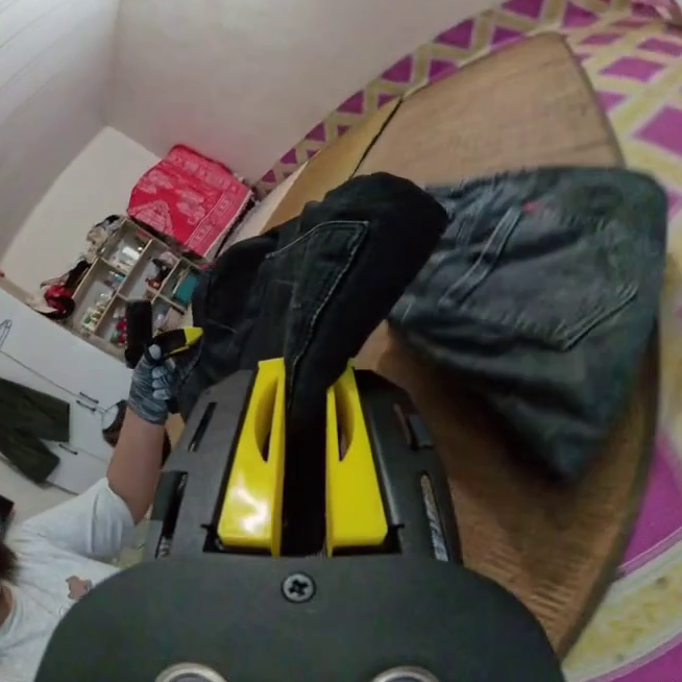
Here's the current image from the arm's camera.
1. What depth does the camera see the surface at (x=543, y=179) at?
29.9 cm
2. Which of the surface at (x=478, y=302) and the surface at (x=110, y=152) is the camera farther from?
the surface at (x=110, y=152)
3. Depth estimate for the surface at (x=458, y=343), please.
30.6 cm
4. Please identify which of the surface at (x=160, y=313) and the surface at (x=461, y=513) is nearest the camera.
the surface at (x=461, y=513)
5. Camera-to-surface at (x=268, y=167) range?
259.8 cm
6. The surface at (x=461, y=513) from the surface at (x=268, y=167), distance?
310.9 cm
